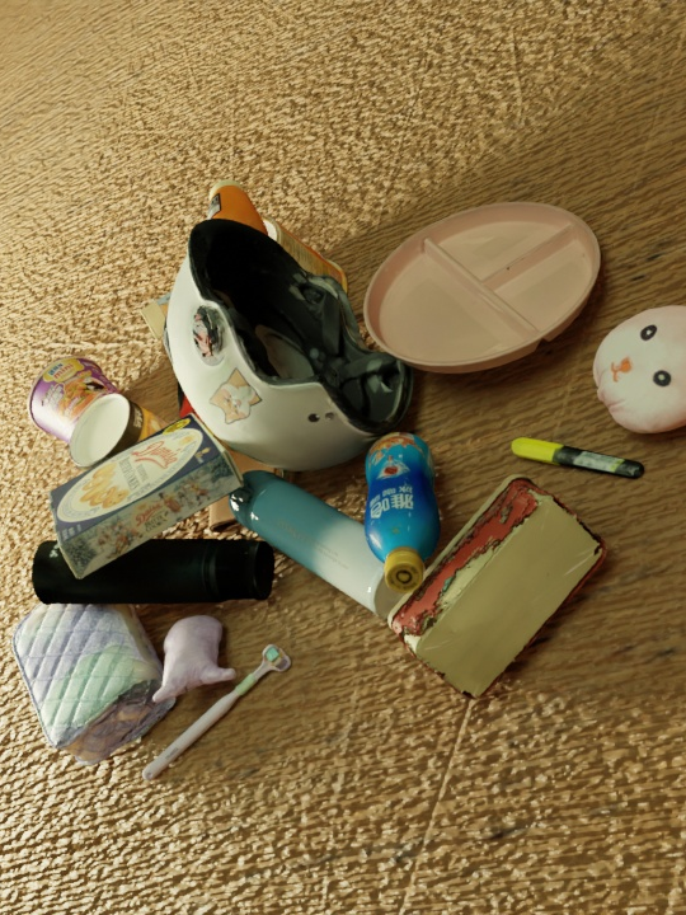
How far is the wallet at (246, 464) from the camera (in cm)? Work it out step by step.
Edges: (246, 455), (217, 532)
Physical span across the line of sight ≈ 8.7 cm
Span in pixels = sqrt((246 - 217)^2 + (532 - 455)^2) = 82 px
Focal length ≈ 1170 px
Depth = focal length * physical span / span in pixels = 1170 * 8.7 / 82 = 124.1 cm
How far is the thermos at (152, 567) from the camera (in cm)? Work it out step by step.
Edges: (31, 571), (274, 571)
Physical span across the line of sight ≈ 24.7 cm
Span in pixels = 274 - 31 = 243 px
Depth = focal length * physical span / span in pixels = 1170 * 24.7 / 243 = 118.9 cm
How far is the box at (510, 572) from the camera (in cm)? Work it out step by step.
Edges: (567, 508), (425, 665)
Physical span across the line of sight ≈ 16.9 cm
Span in pixels = sqrt((567 - 425)^2 + (665 - 508)^2) = 212 px
Depth = focal length * physical span / span in pixels = 1170 * 16.9 / 212 = 93.3 cm
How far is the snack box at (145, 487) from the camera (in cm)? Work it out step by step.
Edges: (56, 542), (224, 447)
Physical span across the line of sight ≈ 19.4 cm
Span in pixels = sqrt((224 - 56)^2 + (542 - 447)^2) = 193 px
Depth = focal length * physical span / span in pixels = 1170 * 19.4 / 193 = 117.6 cm
